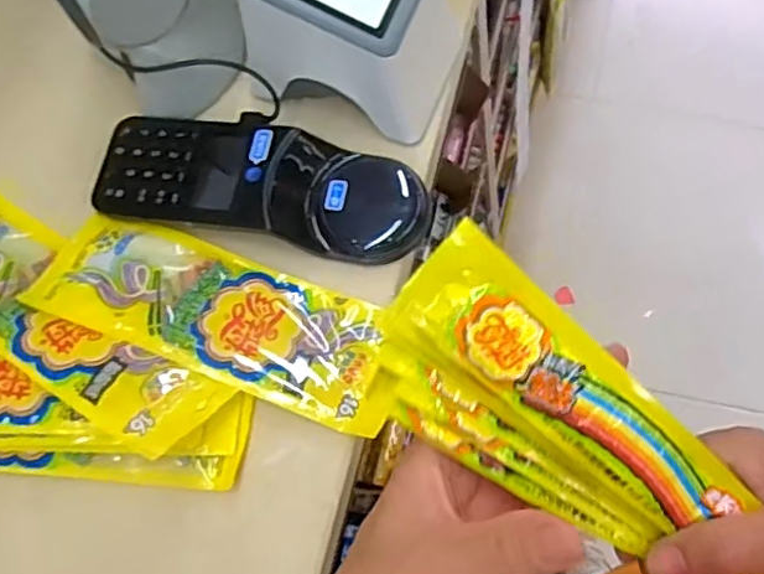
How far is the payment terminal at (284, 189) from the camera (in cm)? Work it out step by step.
Edges: (106, 151), (432, 215)
True size ≈ 22.5 cm
Size in the image = √((432 − 106)² + (215 − 151)²) = 332 px
Focal length ≈ 700 px
Distance from the camera = focal length × true size ÷ size in the image = 700 × 22.5 ÷ 332 = 47.4 cm
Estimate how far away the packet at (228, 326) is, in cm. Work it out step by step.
Edges: (38, 276), (388, 414)
True size ≈ 24.2 cm
Size in the image = √((388 − 38)² + (414 − 276)²) = 376 px
Distance from the camera = focal length × true size ÷ size in the image = 700 × 24.2 ÷ 376 = 45.1 cm
